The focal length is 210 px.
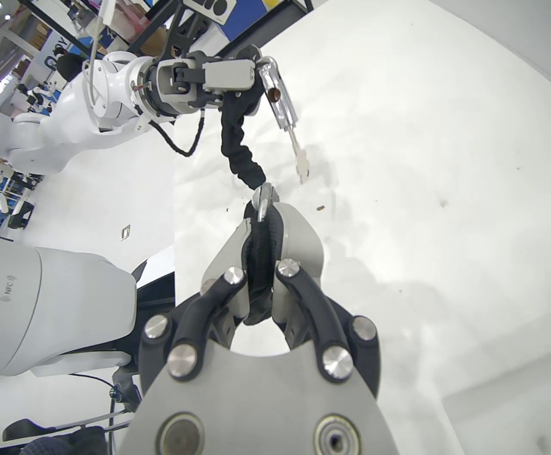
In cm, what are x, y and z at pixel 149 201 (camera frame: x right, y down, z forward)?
(-104.6, -15.6, 178.4)

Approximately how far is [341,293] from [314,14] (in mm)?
584

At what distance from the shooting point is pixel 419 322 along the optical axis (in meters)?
0.185

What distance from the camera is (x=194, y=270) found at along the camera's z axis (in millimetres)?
356

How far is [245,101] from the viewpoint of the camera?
0.595 ft

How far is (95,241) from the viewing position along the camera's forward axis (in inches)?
80.74

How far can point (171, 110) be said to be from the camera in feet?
0.807

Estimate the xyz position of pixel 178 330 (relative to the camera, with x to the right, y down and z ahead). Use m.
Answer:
(-0.028, 0.035, 0.063)

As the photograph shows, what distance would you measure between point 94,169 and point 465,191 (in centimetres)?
386.4

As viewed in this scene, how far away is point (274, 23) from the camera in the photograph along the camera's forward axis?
0.904 m

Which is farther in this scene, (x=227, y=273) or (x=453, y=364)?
(x=453, y=364)

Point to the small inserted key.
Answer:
(301, 162)

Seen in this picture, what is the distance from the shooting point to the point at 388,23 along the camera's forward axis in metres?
0.319

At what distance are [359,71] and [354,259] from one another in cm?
30.6

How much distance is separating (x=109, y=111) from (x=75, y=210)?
11.122ft

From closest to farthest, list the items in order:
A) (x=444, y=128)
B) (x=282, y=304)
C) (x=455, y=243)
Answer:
(x=282, y=304) < (x=455, y=243) < (x=444, y=128)

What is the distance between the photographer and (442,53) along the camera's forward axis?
255 mm

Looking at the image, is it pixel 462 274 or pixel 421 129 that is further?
pixel 421 129
